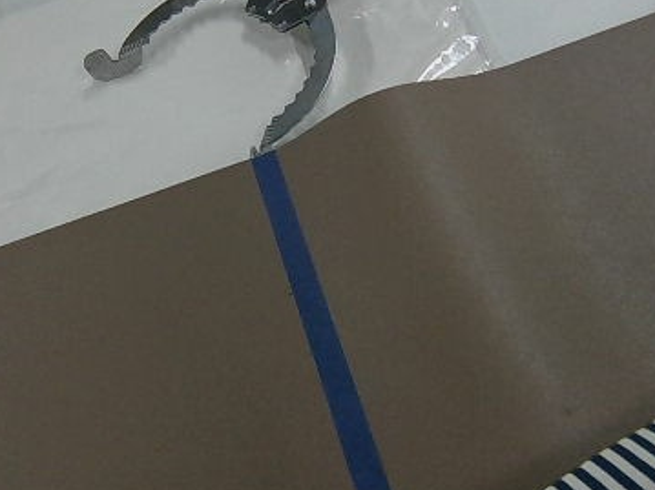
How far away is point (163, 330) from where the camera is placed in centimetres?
29.8

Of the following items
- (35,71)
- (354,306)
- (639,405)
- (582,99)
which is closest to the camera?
(639,405)

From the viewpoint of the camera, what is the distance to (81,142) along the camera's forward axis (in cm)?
49.6

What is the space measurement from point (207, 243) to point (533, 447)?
136mm

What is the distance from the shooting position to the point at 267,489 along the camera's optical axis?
0.862 ft

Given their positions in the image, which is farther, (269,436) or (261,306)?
(261,306)

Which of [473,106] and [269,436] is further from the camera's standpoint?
[473,106]

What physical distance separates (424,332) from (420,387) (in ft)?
0.061

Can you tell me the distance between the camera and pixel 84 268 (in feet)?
1.044

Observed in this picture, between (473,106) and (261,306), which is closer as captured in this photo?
(261,306)

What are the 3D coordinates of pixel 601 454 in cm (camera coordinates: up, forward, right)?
(-5.9, 23.9, 7.6)

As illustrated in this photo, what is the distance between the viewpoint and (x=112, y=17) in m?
0.548

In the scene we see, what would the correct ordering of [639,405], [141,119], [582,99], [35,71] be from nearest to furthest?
[639,405]
[582,99]
[141,119]
[35,71]

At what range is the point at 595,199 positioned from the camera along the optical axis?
291 millimetres

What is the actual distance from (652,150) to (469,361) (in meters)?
0.102

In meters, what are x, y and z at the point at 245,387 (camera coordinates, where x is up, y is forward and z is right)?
(-0.047, 0.281, -0.027)

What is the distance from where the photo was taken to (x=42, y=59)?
540mm

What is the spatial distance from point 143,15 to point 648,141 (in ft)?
1.167

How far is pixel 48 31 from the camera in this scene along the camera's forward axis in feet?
1.814

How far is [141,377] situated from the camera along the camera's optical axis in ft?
0.953

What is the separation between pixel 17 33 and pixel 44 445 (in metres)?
0.360

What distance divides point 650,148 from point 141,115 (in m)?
0.303

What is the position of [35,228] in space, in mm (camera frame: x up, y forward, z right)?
(9, 469, -161)
